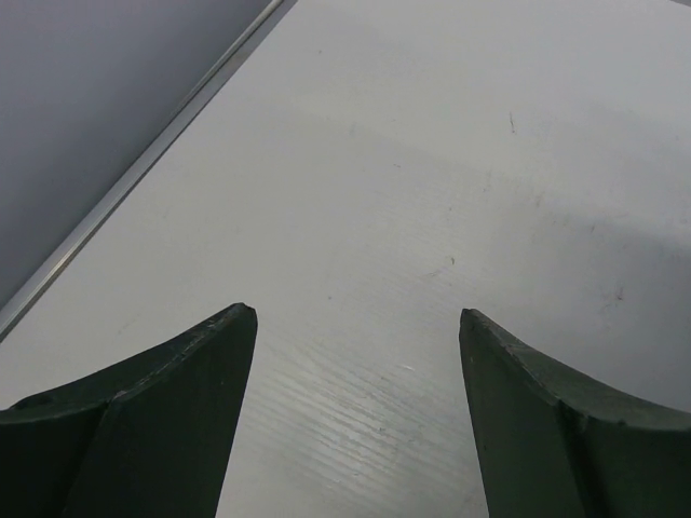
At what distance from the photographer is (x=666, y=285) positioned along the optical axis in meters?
0.258

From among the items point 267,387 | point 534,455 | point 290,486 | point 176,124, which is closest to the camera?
point 534,455

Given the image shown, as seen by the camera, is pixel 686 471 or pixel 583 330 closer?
pixel 686 471

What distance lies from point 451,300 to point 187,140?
19.9cm

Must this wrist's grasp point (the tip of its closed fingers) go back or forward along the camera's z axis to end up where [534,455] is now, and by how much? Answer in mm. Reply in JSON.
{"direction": "back", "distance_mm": 72}

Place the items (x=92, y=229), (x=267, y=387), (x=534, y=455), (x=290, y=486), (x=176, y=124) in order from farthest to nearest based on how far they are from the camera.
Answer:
(x=176, y=124), (x=92, y=229), (x=267, y=387), (x=290, y=486), (x=534, y=455)

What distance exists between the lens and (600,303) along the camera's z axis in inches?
10.02

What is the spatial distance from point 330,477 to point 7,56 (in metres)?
0.267

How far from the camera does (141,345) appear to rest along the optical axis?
251 mm

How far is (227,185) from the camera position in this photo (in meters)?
0.297

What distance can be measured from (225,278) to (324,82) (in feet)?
0.531

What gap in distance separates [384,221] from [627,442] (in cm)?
23.7

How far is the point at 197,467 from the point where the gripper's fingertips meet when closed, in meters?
0.063

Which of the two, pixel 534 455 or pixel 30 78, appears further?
pixel 30 78

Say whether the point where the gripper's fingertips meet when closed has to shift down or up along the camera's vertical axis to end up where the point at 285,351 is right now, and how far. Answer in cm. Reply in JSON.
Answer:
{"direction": "down", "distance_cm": 3.0}

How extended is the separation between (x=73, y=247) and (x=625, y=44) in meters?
0.423

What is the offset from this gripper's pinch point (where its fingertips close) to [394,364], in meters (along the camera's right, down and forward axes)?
(0.023, 0.036, 0.094)

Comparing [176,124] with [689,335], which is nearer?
[689,335]

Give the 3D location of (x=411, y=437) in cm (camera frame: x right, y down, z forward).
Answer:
(3.3, 8.8, 22.6)

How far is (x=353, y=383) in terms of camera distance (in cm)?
23.9

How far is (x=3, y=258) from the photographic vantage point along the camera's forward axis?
0.950 ft

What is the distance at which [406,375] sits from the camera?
24.0 cm

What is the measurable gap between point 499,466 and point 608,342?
7.15 inches

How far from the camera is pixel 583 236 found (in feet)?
0.899

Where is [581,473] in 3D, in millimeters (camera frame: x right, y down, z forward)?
(31, 28, 60)

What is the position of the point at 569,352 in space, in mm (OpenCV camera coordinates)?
(120, 50, 243)

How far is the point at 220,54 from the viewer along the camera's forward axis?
390 millimetres
